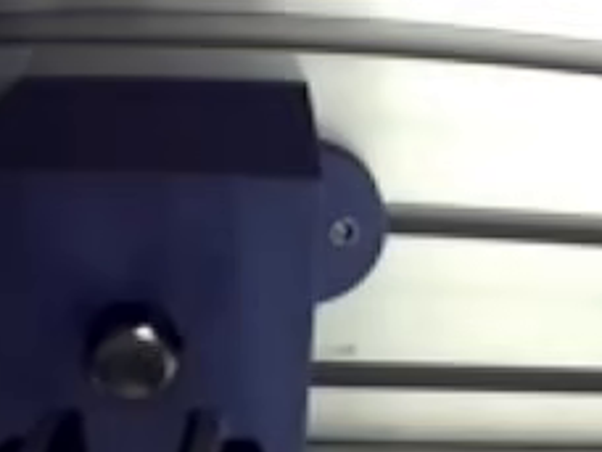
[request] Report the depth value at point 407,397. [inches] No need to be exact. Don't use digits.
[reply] twelve inches
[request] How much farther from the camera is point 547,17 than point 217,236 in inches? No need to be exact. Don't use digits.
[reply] two inches
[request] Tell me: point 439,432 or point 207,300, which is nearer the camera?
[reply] point 207,300
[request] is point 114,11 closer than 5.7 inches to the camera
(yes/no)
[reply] no
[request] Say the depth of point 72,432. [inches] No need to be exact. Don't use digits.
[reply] seven inches
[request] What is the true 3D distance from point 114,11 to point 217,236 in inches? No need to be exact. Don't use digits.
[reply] three inches
